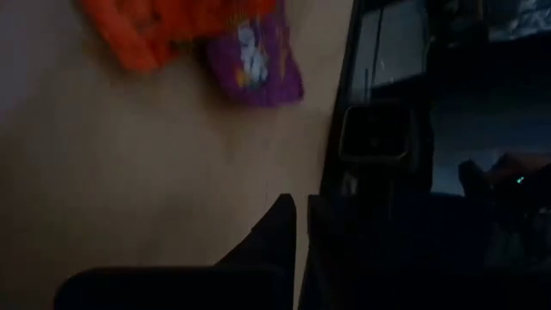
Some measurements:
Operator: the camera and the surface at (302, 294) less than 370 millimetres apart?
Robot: yes
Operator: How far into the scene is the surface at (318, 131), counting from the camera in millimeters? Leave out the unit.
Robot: 190
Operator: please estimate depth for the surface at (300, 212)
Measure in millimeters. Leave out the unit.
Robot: 168
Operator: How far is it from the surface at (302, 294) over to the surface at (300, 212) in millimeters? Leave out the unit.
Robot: 47
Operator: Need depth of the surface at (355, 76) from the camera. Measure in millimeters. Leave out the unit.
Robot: 237
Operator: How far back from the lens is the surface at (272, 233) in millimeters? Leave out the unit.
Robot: 70
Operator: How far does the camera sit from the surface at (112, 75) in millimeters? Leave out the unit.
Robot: 93
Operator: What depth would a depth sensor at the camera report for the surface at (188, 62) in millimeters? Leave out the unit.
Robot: 116
